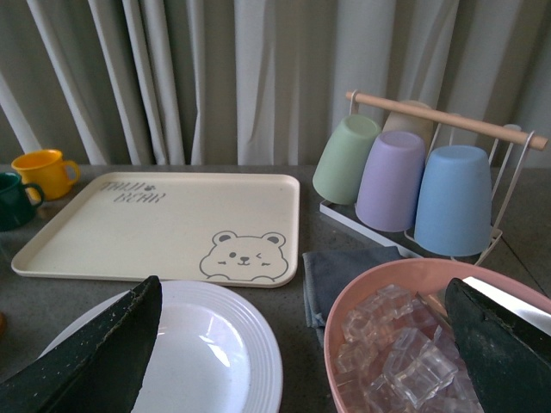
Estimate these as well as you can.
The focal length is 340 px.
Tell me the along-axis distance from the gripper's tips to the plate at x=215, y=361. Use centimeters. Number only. 13.3
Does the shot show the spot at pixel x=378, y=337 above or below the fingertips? below
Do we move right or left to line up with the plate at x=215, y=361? left
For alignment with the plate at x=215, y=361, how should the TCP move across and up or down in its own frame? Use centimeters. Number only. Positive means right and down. (-6.5, 21.7)
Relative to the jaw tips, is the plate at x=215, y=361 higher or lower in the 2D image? lower
